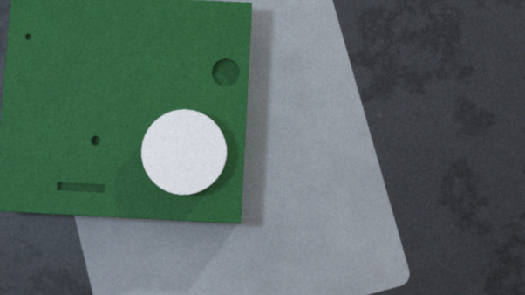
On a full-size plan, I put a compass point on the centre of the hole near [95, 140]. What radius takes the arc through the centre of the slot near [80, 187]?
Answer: 3.2 cm
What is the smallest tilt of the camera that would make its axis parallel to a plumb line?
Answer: 2 deg
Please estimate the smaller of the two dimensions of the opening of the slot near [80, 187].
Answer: 0.5 cm
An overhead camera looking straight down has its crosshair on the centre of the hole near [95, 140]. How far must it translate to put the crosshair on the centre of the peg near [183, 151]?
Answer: 6.0 cm
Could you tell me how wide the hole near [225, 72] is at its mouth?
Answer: 1.9 cm
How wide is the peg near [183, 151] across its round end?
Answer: 5.4 cm
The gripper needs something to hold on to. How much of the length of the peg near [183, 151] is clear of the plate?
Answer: 1.5 cm
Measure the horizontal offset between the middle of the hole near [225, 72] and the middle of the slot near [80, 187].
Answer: 12.1 cm
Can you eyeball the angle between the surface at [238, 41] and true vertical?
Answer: 90 deg
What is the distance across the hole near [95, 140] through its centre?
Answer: 0.6 cm
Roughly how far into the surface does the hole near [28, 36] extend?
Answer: 0.4 cm
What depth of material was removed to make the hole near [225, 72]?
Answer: 0.6 cm
